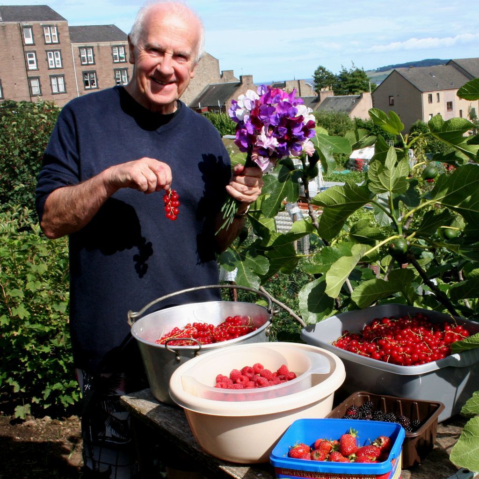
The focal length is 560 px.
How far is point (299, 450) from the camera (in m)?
1.036
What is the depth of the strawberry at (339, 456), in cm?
99.7
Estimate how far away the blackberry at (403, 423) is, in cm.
115.7
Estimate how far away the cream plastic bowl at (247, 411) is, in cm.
111.6
